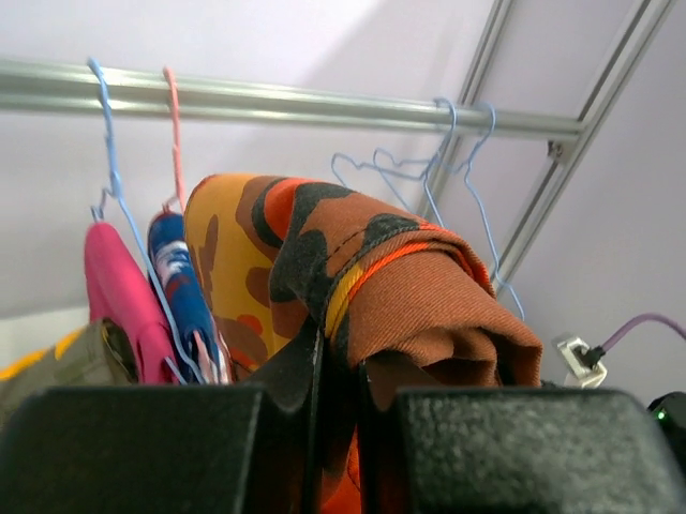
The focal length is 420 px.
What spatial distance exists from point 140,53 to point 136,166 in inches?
7.03

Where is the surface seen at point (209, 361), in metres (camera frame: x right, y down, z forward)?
(-0.143, 0.105, 0.435)

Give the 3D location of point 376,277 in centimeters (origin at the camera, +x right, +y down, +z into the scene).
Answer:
(0.8, 0.4, 10.6)

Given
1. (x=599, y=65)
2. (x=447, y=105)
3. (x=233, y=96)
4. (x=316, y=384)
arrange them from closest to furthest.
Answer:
(x=316, y=384)
(x=233, y=96)
(x=447, y=105)
(x=599, y=65)

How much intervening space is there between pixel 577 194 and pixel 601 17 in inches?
11.68

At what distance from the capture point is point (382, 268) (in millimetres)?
107

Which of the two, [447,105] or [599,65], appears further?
[599,65]

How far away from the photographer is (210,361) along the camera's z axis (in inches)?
17.13

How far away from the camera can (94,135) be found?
0.623 metres

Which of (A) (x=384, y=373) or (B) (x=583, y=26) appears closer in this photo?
(A) (x=384, y=373)

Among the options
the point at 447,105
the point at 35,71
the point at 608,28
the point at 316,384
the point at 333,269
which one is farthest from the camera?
the point at 608,28

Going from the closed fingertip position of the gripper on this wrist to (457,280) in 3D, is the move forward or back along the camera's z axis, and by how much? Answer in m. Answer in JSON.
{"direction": "back", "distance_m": 0.039}

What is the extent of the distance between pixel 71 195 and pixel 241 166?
0.922ft

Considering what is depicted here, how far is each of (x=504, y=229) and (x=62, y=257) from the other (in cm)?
86.7

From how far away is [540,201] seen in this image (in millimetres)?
734

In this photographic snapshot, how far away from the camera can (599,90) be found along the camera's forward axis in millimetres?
626

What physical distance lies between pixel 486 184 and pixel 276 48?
54.4cm

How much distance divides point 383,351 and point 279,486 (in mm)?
55

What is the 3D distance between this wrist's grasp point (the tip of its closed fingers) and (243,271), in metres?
0.047

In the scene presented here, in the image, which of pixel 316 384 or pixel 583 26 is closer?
pixel 316 384

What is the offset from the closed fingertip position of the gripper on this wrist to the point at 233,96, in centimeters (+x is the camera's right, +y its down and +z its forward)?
(-10.0, -16.5, 22.6)

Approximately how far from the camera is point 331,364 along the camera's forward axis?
0.090 m

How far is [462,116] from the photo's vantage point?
1.674 feet

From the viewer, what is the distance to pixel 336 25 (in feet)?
2.311

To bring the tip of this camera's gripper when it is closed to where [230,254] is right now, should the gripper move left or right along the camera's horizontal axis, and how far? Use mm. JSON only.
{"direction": "left", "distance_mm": 47}

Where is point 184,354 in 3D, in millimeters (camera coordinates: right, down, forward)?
(-160, 94, 413)

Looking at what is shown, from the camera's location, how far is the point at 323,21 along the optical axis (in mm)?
690
